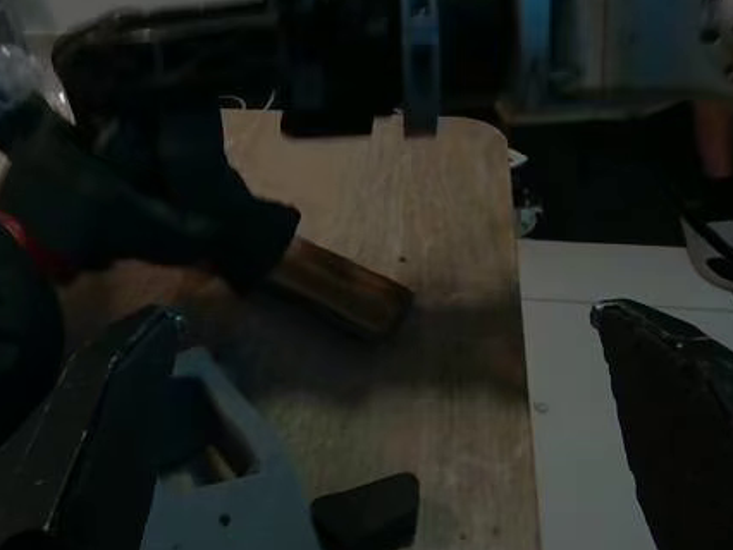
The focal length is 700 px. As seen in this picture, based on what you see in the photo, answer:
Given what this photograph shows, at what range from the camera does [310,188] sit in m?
0.357

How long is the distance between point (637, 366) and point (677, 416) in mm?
11

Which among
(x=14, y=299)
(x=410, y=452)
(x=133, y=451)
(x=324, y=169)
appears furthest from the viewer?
(x=324, y=169)

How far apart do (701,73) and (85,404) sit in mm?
204

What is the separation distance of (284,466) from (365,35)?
126 mm

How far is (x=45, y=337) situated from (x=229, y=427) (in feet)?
0.186

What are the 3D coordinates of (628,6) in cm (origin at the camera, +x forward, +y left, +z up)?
(20.6, -7.7, 7.9)

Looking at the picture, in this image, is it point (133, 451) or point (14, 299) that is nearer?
point (133, 451)

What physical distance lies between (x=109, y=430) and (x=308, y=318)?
20.1 cm

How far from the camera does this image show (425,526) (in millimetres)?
208

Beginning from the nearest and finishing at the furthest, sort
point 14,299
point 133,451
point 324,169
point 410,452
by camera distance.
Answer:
1. point 133,451
2. point 14,299
3. point 410,452
4. point 324,169

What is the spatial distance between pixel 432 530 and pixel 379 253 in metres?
0.137

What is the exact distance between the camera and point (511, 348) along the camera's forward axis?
269 millimetres

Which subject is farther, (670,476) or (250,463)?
(250,463)

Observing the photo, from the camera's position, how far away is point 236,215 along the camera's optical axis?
24.0cm

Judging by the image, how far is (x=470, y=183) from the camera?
358 mm

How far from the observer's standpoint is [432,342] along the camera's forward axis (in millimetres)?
270

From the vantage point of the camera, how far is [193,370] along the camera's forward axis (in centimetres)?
21.1

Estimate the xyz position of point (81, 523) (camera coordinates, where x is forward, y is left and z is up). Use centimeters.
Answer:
(6.9, 2.8, -2.5)

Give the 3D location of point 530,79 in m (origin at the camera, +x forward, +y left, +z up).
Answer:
(0.217, -0.051, 0.061)

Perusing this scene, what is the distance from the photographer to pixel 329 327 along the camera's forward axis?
0.272 meters

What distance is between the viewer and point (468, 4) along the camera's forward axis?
0.211 m
